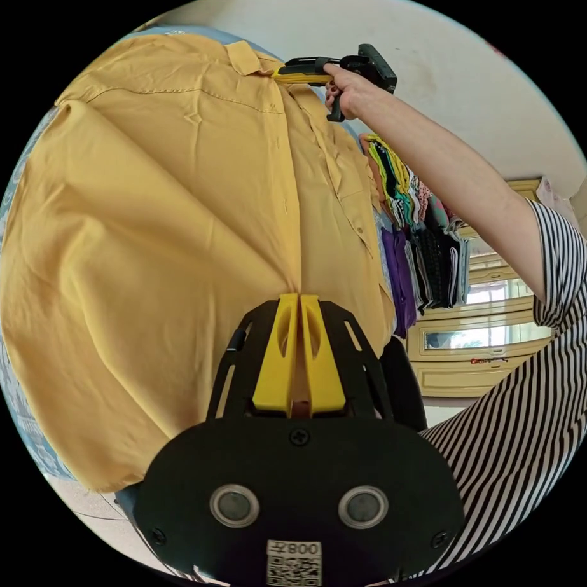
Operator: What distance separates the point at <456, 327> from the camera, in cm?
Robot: Roughly 146.8 centimeters from the viewpoint.
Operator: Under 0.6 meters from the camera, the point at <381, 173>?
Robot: no
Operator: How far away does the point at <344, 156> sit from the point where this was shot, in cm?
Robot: 48.4 centimeters or so.
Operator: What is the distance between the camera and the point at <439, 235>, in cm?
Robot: Roughly 100.1 centimeters from the viewpoint.
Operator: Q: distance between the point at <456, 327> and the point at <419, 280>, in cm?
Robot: About 115.0 centimeters.
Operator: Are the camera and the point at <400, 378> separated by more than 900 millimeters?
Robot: no
